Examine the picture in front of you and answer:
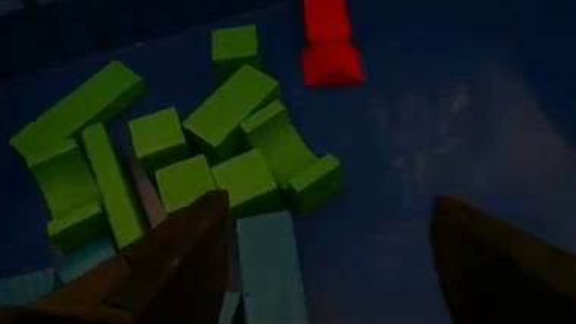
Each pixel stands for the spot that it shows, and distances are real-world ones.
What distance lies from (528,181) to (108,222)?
0.243m

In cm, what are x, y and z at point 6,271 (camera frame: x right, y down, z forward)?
(-16.1, 6.3, 28.1)

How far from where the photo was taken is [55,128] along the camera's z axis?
31.4 centimetres

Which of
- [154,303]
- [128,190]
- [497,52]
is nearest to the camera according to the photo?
[154,303]

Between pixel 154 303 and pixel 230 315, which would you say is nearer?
pixel 154 303

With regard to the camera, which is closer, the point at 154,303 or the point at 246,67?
the point at 154,303

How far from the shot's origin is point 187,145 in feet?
0.956

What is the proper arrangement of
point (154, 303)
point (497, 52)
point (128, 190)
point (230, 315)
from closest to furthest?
point (154, 303) < point (230, 315) < point (128, 190) < point (497, 52)

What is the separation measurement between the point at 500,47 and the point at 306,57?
14.2 centimetres

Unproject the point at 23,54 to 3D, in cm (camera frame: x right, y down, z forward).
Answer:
(-20.2, -8.2, 36.3)

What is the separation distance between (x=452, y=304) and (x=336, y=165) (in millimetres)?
182

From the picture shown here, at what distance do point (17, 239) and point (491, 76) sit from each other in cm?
32.6

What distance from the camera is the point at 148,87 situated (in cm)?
35.9

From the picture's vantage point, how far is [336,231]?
0.286 meters

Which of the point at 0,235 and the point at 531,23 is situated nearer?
the point at 0,235

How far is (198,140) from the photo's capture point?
0.295 metres

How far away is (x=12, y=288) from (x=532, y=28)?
37.7cm

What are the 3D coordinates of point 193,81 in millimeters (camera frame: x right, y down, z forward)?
(-70, -60, 360)

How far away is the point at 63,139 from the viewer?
0.307 m

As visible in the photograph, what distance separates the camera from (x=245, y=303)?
0.236 meters

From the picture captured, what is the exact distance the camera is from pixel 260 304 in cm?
23.2

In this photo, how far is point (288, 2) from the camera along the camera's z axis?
39.6 cm

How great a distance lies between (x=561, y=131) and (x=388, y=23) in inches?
5.71
